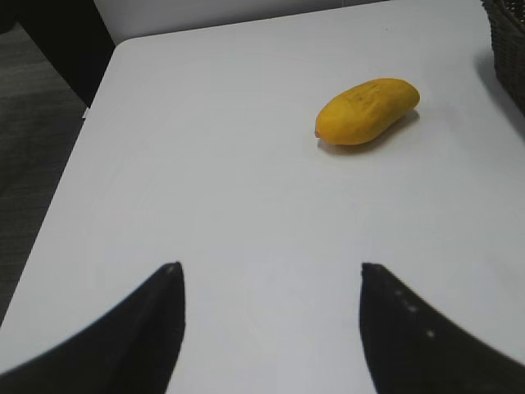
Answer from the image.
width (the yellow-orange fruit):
6.0 cm.
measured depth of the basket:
39.6 cm.
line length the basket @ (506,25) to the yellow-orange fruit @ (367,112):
15.4 cm.
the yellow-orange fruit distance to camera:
41.4 cm.
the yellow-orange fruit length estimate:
11.5 cm.
